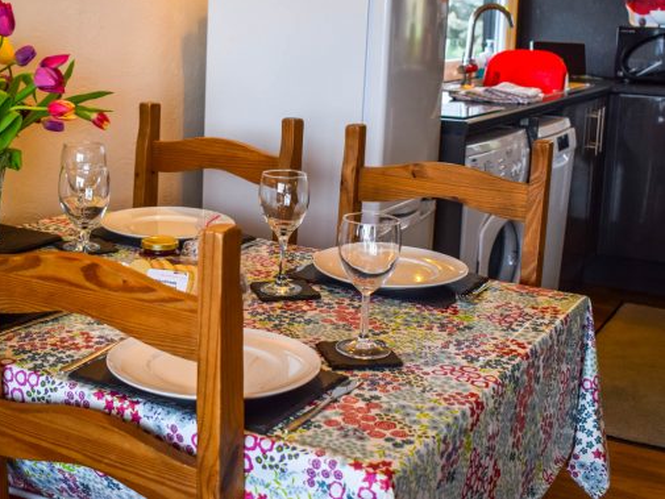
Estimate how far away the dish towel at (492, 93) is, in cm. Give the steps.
Edge pixels: (452, 94), (544, 94)
Real size ≈ 31.5 cm
Size in pixels = 544 − 452 = 92 px
Focal length ≈ 1000 px
Distance = focal length × real size ÷ size in pixels = 1000 × 31.5 ÷ 92 = 342.4 cm
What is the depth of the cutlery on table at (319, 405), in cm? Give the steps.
Edge pixels: (283, 431), (357, 379)
Real size ≈ 10.6 cm
Size in pixels = √((357 − 283)² + (431 − 379)²) = 90 px
Distance = focal length × real size ÷ size in pixels = 1000 × 10.6 ÷ 90 = 117.8 cm
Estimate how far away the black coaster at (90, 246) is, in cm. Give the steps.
Edge pixels: (55, 244), (117, 249)
Real size ≈ 11.4 cm
Size in pixels = √((117 − 55)² + (249 − 244)²) = 62 px
Distance = focal length × real size ÷ size in pixels = 1000 × 11.4 ÷ 62 = 183.9 cm
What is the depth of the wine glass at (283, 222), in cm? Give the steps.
Edge pixels: (283, 169), (283, 296)
Real size ≈ 20.6 cm
Size in pixels = 296 − 169 = 127 px
Distance = focal length × real size ÷ size in pixels = 1000 × 20.6 ÷ 127 = 162.2 cm
